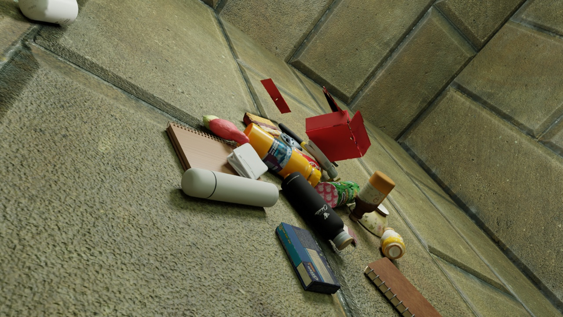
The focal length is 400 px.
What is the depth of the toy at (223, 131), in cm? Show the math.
Edges: (202, 119), (249, 139)
Real span across the line of sight ≈ 12.2 cm
Span in the image = √((249 - 202)² + (139 - 119)²) = 51 px
Depth = focal length · real span / span in the image = 400 · 12.2 / 51 = 95.7 cm
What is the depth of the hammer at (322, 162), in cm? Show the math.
Edges: (308, 141), (336, 177)
Real span across the line of sight ≈ 15.1 cm
Span in the image = √((336 - 308)² + (177 - 141)²) = 46 px
Depth = focal length · real span / span in the image = 400 · 15.1 / 46 = 131.3 cm
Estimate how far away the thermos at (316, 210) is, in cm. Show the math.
Edges: (285, 176), (347, 246)
Real span across the line of sight ≈ 21.9 cm
Span in the image = √((347 - 285)² + (246 - 176)²) = 94 px
Depth = focal length · real span / span in the image = 400 · 21.9 / 94 = 93.2 cm
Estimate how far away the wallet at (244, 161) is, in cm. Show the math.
Edges: (233, 149), (258, 178)
Real span across the line of sight ≈ 8.5 cm
Span in the image = √((258 - 233)² + (178 - 149)²) = 38 px
Depth = focal length · real span / span in the image = 400 · 8.5 / 38 = 89.5 cm
